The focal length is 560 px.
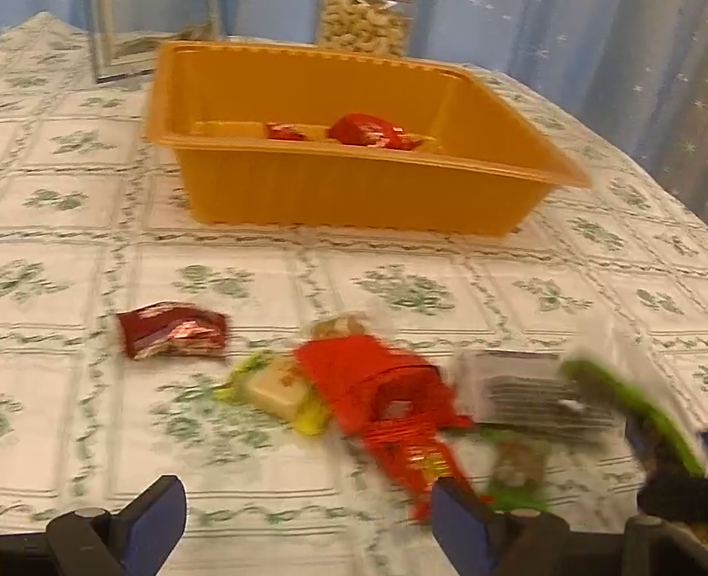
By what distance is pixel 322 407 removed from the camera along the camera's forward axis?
8.42 inches

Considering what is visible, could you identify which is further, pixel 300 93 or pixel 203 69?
pixel 300 93

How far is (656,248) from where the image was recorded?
0.438m

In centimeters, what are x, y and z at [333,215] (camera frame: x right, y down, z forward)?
(-1.2, -4.3, 33.4)

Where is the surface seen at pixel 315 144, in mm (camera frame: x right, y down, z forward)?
(-19, -75, 283)

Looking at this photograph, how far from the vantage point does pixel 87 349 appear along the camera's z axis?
222mm

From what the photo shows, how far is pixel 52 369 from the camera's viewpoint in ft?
0.683

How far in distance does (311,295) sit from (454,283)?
3.49 inches

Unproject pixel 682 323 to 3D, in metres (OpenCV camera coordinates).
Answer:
(0.232, 0.019, 0.345)

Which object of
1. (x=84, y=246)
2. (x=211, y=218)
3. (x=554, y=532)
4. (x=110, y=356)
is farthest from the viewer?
(x=211, y=218)

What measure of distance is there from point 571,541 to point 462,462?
5.23 inches

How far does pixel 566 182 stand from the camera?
0.328 meters

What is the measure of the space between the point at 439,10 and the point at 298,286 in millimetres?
749

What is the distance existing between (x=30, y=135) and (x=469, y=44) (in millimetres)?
732

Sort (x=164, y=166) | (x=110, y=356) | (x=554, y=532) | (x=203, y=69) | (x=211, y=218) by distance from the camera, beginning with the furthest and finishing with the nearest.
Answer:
(x=203, y=69)
(x=164, y=166)
(x=211, y=218)
(x=110, y=356)
(x=554, y=532)

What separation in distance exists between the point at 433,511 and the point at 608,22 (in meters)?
1.117

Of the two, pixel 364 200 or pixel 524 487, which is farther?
pixel 364 200

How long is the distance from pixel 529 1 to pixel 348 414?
877mm

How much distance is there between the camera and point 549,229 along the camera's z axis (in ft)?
1.354

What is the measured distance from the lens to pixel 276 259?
0.303 metres

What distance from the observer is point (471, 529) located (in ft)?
0.342

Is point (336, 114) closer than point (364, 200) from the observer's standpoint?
No

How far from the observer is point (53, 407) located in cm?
19.3
